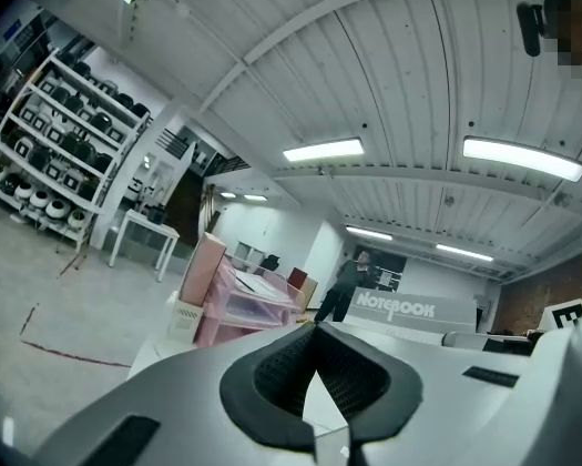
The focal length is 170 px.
depth reading for the point at <242, 184> (m) = 5.5
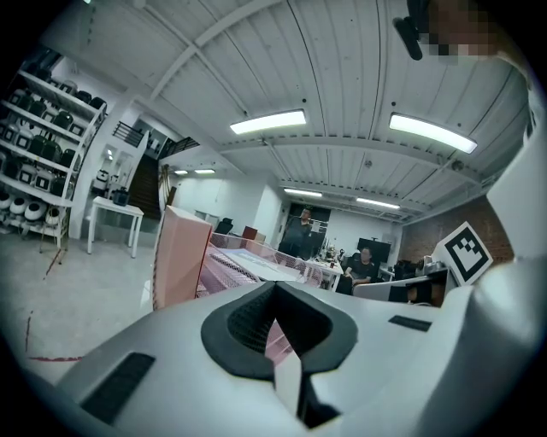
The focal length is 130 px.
depth reading for the point at <219, 185> (m) = 4.3
